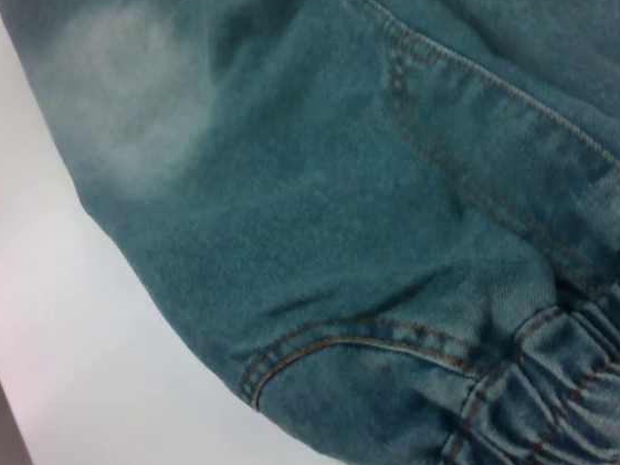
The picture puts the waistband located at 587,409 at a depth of 0.216m.
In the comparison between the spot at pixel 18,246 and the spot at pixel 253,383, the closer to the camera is the spot at pixel 253,383.
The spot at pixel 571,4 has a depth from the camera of 0.267m.
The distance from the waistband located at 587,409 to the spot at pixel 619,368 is 0.017m.
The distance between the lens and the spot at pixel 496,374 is 0.235m.
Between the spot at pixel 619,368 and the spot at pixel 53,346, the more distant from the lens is the spot at pixel 53,346.
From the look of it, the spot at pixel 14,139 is 0.413m from the camera.
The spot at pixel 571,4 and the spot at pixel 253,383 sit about 0.199m from each other.
